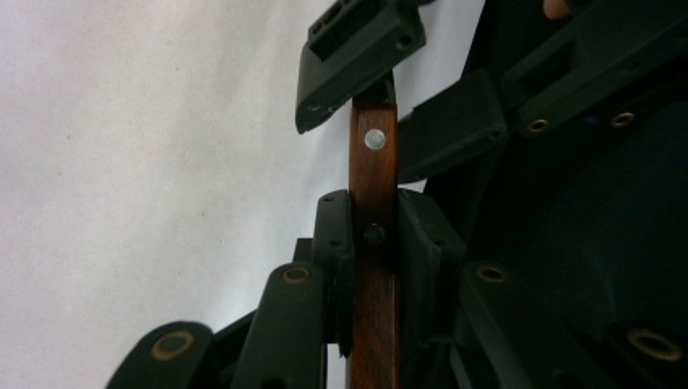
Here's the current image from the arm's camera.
Relative to the camera, is pixel [421, 76] farther off than the reddish wooden handle seen at [374, 170]? Return a boolean.

true

How far off is pixel [385, 25] from whoever took this picture (mm)?

75

How far away from the viewer does pixel [378, 365] sit (mm)?

89

I'm trying to tell which is farther from the camera, pixel [657, 183] or pixel [367, 111].

pixel [657, 183]

Measure the reddish wooden handle seen at [374, 170] to pixel [367, 111], straight line. [mm]

15

i need the depth for pixel [185, 17]
[mm]

139

